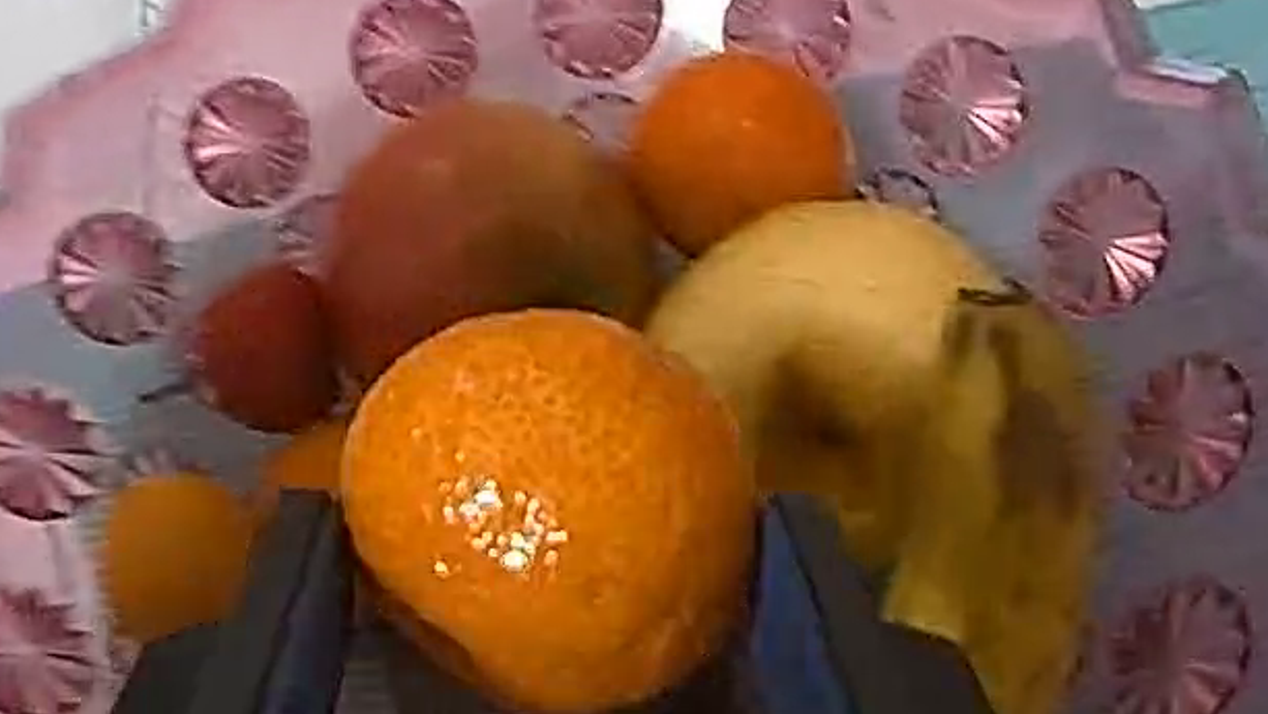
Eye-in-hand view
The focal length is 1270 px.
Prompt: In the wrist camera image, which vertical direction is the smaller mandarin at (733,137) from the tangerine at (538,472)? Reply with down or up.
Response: Up

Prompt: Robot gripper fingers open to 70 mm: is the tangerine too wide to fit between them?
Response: No

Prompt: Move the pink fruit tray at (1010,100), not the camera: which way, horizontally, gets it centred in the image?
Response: Left

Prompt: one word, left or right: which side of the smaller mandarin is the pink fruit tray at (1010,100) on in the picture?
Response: Right

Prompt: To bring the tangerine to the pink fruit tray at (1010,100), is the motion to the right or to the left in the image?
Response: Right

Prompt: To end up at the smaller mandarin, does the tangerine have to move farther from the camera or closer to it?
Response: Farther

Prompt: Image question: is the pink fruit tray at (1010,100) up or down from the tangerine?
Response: Up

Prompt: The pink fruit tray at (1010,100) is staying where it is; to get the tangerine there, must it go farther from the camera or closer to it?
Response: Farther

